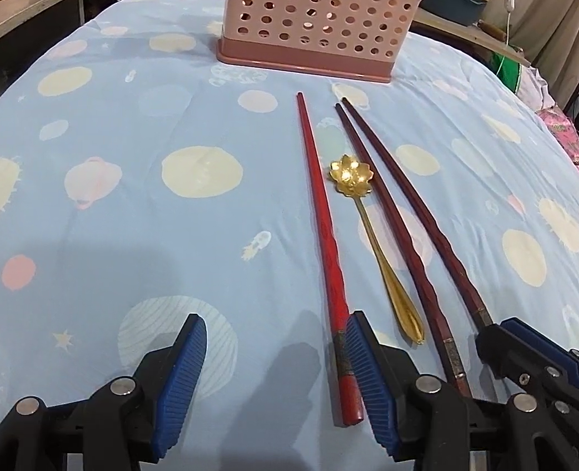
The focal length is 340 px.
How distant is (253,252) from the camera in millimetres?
160

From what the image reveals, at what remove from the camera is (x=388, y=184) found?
0.212 m

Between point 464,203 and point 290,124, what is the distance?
135mm

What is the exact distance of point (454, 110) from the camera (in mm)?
316

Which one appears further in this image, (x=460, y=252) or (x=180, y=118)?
(x=180, y=118)

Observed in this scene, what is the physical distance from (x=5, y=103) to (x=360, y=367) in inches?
12.71

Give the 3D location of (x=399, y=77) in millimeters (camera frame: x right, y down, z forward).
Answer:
(125, -175, 339)

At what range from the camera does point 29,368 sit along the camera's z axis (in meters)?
0.100

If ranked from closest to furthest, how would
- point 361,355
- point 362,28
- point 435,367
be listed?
point 361,355, point 435,367, point 362,28

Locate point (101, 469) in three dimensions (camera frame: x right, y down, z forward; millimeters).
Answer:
(-35, 46, 47)

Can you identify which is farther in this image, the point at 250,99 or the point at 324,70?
the point at 324,70

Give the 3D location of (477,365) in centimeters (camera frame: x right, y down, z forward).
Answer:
(9.2, 6.3, 14.0)

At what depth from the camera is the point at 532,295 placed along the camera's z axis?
0.176m

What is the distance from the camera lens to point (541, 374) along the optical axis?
0.342ft

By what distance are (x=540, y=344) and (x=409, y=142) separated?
18.1 centimetres

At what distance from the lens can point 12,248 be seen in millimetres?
130

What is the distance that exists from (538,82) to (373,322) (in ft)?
4.126

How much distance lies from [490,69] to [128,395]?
3.677ft

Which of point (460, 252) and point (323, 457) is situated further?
point (460, 252)

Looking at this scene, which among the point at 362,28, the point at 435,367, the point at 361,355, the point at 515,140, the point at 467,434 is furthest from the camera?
the point at 515,140

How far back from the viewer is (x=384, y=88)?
12.10 inches

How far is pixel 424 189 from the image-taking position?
216 mm

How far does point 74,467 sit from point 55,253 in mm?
98
